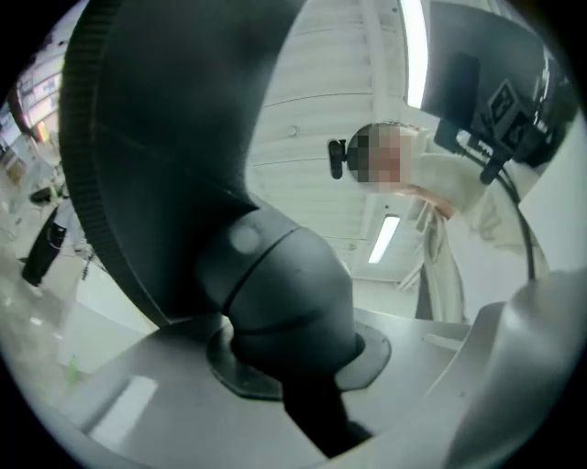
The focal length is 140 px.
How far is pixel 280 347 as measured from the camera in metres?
0.094

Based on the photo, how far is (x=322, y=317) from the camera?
0.098m

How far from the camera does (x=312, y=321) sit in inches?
3.76

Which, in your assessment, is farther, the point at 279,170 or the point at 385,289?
the point at 385,289

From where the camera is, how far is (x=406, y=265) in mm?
2698

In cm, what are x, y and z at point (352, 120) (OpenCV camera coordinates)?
(68.2, -128.2, 125.2)

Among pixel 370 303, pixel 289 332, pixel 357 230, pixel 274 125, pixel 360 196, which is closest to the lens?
pixel 289 332

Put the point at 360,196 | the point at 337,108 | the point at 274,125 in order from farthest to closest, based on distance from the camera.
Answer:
the point at 360,196 > the point at 274,125 > the point at 337,108

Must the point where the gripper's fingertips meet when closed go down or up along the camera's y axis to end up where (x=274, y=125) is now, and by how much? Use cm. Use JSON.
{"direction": "up", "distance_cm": 143.9}

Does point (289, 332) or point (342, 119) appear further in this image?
point (342, 119)

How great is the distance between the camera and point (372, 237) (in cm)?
242.3

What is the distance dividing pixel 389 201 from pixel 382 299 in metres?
2.564

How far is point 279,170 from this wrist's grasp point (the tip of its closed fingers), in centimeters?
216.3

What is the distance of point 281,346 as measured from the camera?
9.4cm

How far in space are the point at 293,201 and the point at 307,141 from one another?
41.16 inches

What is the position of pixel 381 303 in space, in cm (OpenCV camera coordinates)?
(219.6, 178.2, 288.6)

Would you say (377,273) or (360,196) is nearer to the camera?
(360,196)

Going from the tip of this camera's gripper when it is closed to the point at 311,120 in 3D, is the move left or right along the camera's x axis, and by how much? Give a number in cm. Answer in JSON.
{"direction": "right", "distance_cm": 21.3}

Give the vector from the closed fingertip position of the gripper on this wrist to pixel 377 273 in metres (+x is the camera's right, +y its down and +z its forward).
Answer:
(2.203, 1.024, 3.109)

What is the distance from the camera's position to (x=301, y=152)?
1716mm

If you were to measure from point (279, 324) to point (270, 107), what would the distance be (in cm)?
206.1

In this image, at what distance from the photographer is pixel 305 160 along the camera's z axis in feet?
5.876

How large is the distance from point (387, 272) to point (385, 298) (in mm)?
663

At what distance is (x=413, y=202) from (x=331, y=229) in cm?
146.8

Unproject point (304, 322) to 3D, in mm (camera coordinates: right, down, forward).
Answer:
(9, 69, 94)

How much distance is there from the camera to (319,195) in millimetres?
2147

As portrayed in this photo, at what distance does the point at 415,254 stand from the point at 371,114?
2.795 meters
